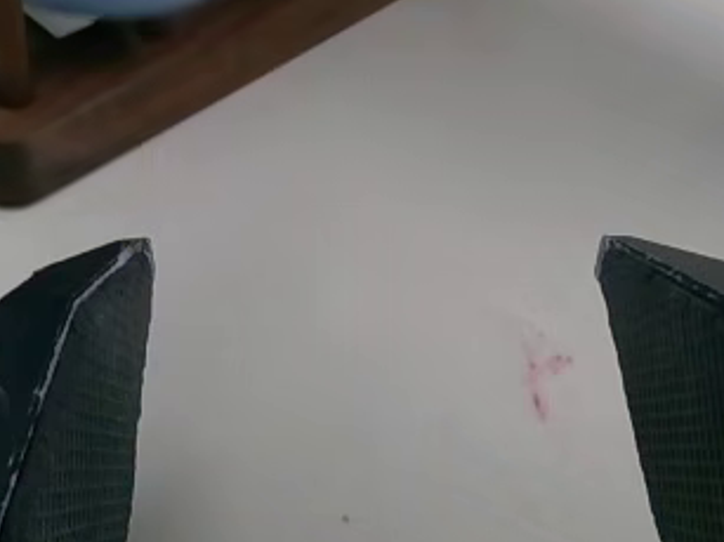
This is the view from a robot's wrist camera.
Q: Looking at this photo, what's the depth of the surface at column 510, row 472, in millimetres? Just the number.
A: 167
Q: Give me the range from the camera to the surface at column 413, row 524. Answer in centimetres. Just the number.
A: 15.7
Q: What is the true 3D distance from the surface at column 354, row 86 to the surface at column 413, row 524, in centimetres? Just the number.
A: 12.0
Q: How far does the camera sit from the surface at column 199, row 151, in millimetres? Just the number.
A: 213
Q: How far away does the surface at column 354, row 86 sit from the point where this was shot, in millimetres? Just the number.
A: 238
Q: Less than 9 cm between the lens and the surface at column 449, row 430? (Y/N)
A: N
